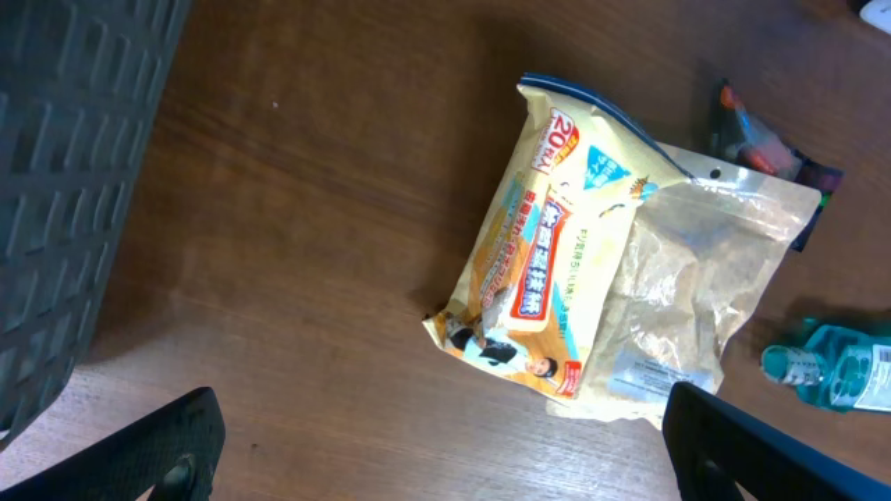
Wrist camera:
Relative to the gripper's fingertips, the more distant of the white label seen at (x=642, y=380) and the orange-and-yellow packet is the white label.
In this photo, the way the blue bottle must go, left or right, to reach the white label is left.
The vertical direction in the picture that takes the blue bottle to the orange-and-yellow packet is up.
